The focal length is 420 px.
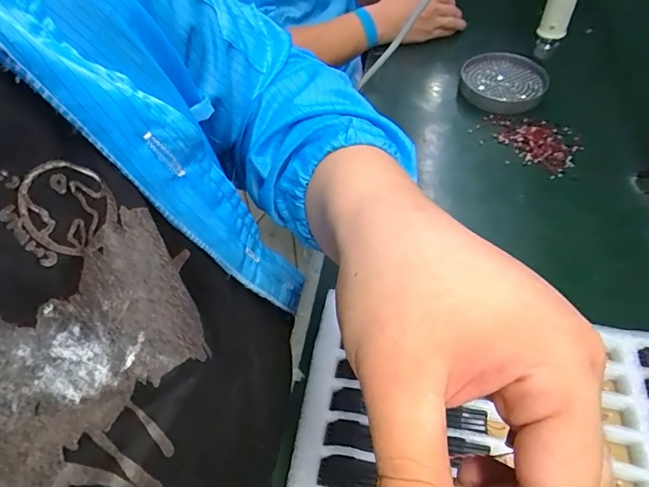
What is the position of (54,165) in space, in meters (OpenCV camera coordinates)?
(-0.103, -0.030, 0.161)

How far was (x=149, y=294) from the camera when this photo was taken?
189 mm

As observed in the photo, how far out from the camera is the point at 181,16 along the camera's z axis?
9.04 inches

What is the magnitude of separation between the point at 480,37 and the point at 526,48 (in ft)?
0.30

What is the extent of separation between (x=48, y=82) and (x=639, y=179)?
59.2 cm

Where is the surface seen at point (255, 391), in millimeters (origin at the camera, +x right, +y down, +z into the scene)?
(-48, 102, 291)

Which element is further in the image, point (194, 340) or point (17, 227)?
point (194, 340)

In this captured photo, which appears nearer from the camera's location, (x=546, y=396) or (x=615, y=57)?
(x=546, y=396)

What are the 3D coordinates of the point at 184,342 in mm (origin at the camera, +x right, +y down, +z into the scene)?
(-66, 47, 201)

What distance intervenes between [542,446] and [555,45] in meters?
0.68

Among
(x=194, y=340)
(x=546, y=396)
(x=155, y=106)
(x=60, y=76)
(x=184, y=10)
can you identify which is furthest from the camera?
(x=184, y=10)

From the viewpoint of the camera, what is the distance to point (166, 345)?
19.7 cm

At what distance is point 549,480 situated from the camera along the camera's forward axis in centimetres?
11.3

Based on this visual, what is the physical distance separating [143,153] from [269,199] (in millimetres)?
101

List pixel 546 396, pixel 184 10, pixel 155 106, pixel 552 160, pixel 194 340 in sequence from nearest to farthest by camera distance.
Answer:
pixel 546 396 → pixel 155 106 → pixel 194 340 → pixel 184 10 → pixel 552 160

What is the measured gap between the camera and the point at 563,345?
119mm

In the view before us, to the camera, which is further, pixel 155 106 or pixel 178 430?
pixel 178 430

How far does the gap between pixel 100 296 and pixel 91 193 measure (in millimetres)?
43

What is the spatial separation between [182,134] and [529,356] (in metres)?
0.16

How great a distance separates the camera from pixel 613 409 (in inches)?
13.04

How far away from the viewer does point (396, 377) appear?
13.1 centimetres

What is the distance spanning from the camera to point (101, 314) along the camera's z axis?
0.18 meters

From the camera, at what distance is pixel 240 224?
253mm
